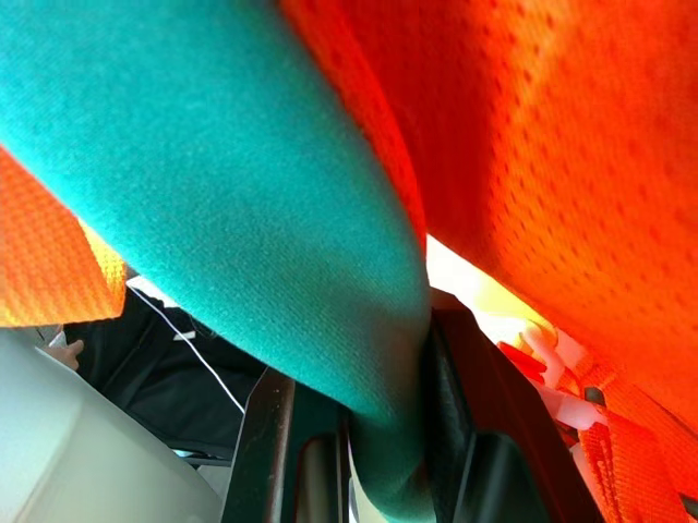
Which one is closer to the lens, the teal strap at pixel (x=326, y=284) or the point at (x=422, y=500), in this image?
It's the teal strap at pixel (x=326, y=284).
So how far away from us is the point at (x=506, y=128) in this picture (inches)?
I'd estimate 2.5 inches.
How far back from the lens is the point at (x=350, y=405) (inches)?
About 2.5 inches.
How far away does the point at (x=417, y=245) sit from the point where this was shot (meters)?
That's 0.061 meters.
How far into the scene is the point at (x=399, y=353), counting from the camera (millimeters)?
Roughly 64 millimeters.
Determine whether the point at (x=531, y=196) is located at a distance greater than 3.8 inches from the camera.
no
